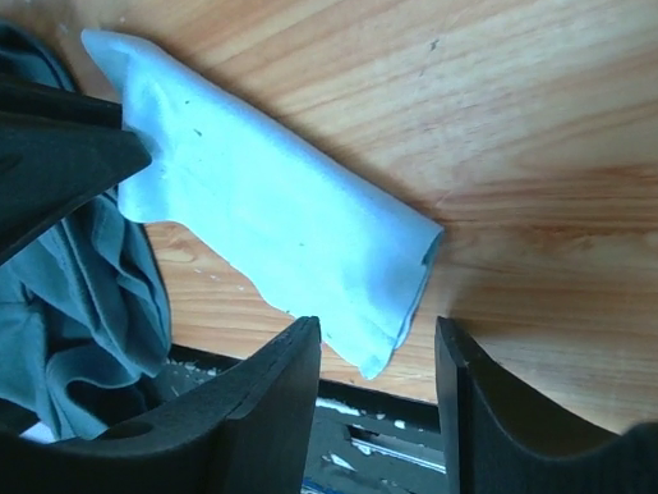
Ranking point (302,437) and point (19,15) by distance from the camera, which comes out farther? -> Point (19,15).
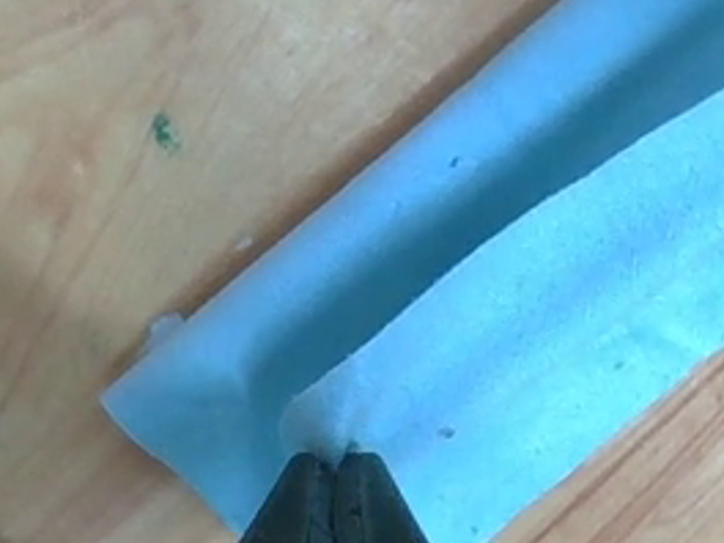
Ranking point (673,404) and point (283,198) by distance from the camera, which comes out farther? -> Point (673,404).
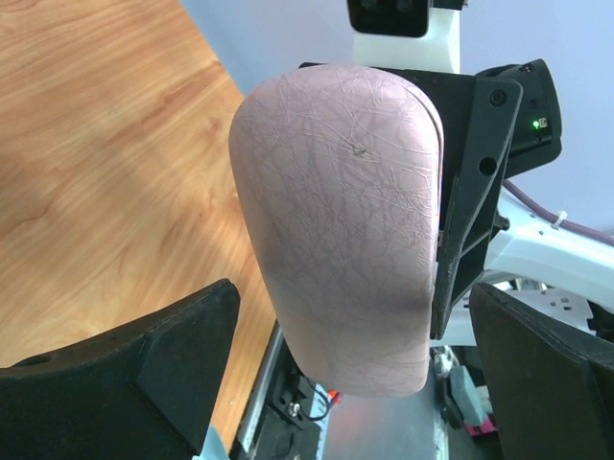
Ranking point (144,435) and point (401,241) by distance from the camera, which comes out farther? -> Point (401,241).
